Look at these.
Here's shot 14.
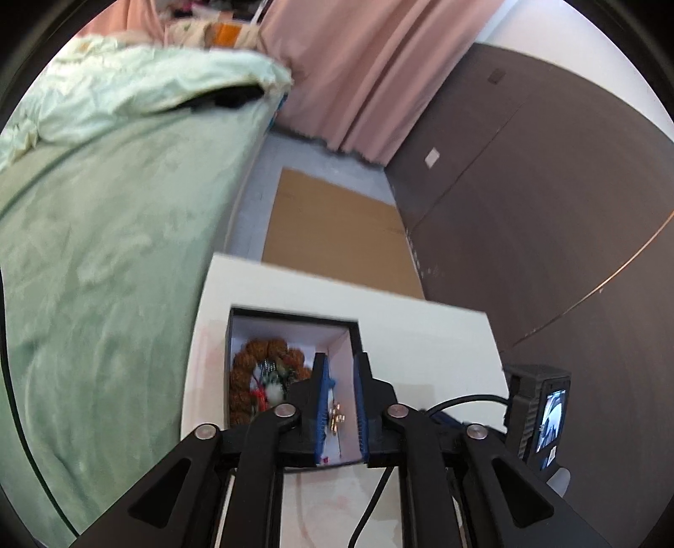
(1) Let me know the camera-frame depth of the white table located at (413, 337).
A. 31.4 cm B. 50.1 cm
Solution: A
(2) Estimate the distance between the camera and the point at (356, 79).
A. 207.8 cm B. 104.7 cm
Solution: B
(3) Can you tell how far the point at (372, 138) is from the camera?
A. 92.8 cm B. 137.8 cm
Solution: B
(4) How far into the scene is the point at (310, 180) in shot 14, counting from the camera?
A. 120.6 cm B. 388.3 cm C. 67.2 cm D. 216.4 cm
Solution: A
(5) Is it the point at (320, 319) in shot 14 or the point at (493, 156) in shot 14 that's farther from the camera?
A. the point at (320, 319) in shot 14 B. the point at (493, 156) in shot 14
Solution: B
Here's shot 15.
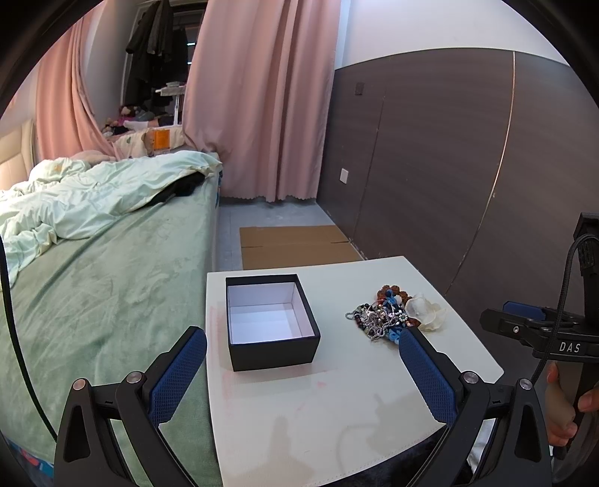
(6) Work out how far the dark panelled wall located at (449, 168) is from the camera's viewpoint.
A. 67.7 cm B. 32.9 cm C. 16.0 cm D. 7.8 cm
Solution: A
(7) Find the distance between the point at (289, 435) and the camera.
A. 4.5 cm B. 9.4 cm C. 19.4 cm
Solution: C
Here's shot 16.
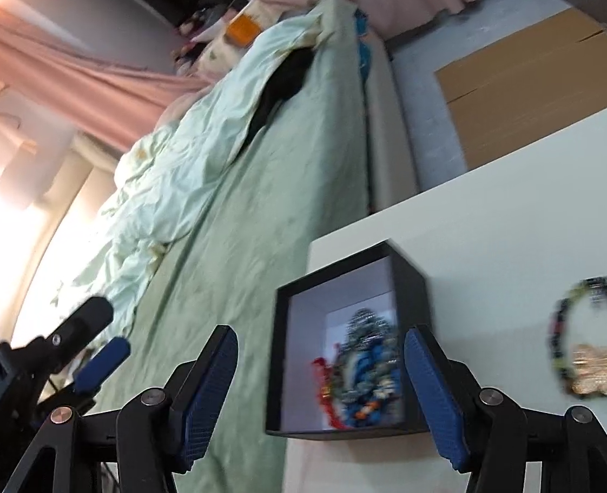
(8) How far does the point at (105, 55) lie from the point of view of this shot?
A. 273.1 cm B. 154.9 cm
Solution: B
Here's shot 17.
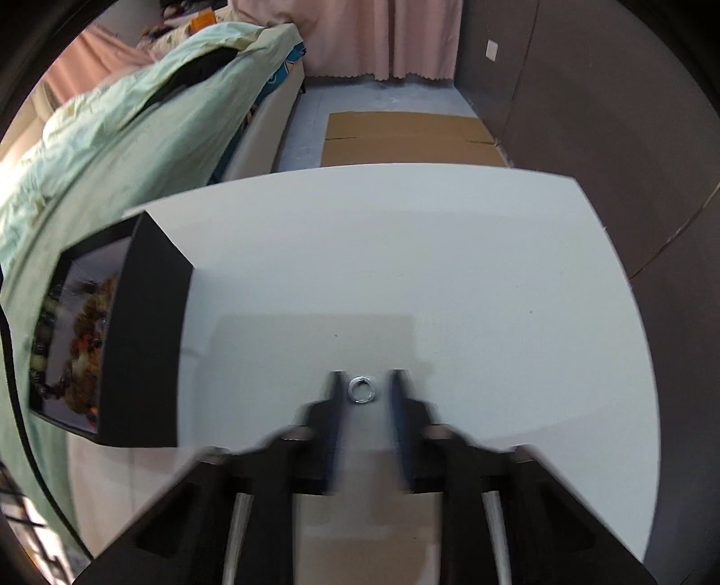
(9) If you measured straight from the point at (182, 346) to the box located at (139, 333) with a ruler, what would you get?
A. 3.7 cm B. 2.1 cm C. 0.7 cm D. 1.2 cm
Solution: A
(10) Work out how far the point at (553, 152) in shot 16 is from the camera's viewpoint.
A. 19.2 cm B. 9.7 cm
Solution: A
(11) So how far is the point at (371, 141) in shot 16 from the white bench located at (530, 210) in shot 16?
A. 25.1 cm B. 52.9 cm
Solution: B
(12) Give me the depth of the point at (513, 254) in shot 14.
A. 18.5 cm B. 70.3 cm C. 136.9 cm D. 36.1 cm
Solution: B
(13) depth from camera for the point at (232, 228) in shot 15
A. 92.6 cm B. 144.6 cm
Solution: B
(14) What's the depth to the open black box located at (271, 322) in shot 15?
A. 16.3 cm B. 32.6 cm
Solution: B
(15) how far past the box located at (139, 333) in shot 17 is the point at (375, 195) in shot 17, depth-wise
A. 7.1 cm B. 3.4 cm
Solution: A
